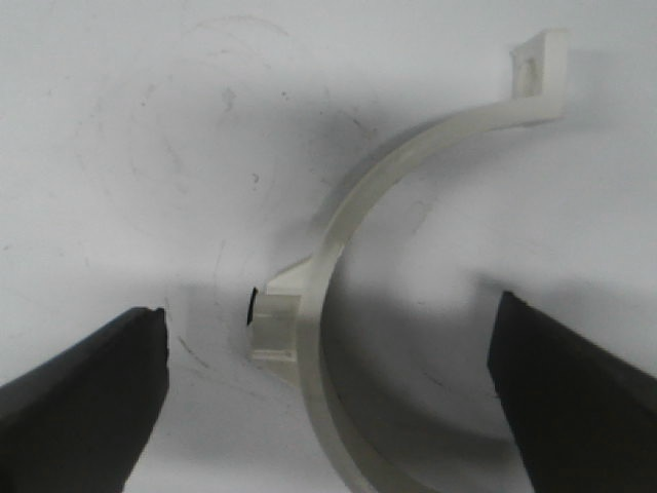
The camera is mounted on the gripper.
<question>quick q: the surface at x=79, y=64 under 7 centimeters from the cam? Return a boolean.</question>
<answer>False</answer>
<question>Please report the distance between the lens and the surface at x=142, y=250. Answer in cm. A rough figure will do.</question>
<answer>14 centimeters.</answer>
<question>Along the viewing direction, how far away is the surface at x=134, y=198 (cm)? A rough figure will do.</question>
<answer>14 centimeters.</answer>
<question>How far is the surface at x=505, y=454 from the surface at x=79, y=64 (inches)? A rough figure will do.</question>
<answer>6 inches.</answer>
